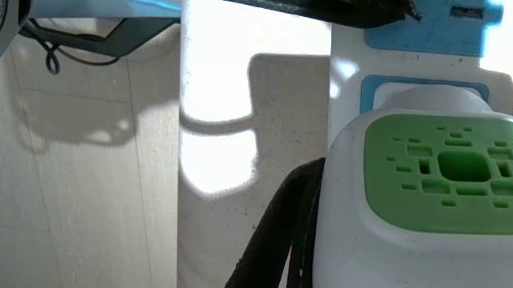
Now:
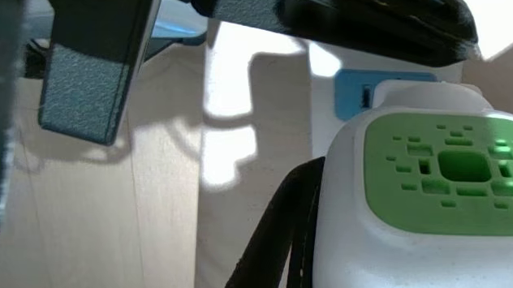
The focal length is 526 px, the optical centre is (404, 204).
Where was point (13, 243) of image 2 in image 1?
[19, 224]
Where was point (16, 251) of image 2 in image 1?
[22, 231]
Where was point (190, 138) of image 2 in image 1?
hidden
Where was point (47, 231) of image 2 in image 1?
[53, 212]
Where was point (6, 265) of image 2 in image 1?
[13, 246]
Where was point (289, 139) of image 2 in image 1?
[275, 137]
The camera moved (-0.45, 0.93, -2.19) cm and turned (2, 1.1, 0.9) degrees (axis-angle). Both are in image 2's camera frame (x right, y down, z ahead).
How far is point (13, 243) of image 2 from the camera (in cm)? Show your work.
Match in image 1: (19, 224)
Lens distortion: small
Corrected for the turn = (19, 224) rotated by (-2, -1.1, -0.9) degrees = (3, 249)
Parallax in x = 3 - 13 = -10 px
Pixels from centre = 3 - 404 = -401 px
Depth = (focal length × move right - pixels from centre × move ahead) / parallax = (526 × (-0.45) - (-401) × (-2.19)) / (-10) = (-236.7 - 878.19) / (-10) = -1114.89 / (-10) = 111.5 cm
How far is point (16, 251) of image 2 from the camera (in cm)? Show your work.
Match in image 1: (22, 231)
Lens distortion: small
Corrected for the turn = (22, 231) rotated by (-2, -1.1, -0.9) degrees = (6, 256)
Parallax in x = 6 - 16 = -10 px
Pixels from centre = 6 - 404 = -398 px
Depth = (focal length × move right - pixels from centre × move ahead) / parallax = (526 × (-0.45) - (-398) × (-2.19)) / (-10) = (-236.7 - 871.62) / (-10) = -1108.32 / (-10) = 110.8 cm
